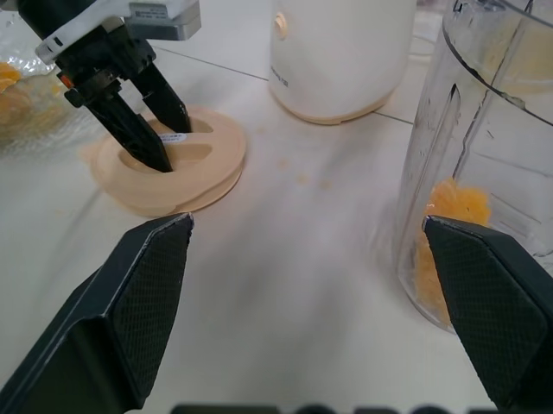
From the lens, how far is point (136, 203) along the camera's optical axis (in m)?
0.26

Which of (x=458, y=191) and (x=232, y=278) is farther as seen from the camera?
(x=232, y=278)

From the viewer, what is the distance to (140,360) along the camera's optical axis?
6.6 cm

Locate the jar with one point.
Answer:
[492, 128]

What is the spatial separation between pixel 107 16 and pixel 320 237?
195 millimetres

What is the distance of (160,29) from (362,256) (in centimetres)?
19.9

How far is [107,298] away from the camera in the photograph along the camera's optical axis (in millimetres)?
60

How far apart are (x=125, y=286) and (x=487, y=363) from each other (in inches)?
3.03

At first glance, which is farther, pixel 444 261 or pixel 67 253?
pixel 67 253

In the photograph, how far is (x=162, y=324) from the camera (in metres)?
0.08

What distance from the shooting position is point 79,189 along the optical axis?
28.0 centimetres

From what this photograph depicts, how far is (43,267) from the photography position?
0.24m

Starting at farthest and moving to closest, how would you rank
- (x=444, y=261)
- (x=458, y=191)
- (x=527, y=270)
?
(x=458, y=191)
(x=444, y=261)
(x=527, y=270)

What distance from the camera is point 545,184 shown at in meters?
0.11

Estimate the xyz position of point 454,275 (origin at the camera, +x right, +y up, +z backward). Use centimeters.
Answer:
(4.7, -1.8, -8.6)

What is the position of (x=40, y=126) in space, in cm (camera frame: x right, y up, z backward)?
(-22.8, 8.0, -32.9)

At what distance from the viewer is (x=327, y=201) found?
26.5 cm

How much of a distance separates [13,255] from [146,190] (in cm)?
10.4
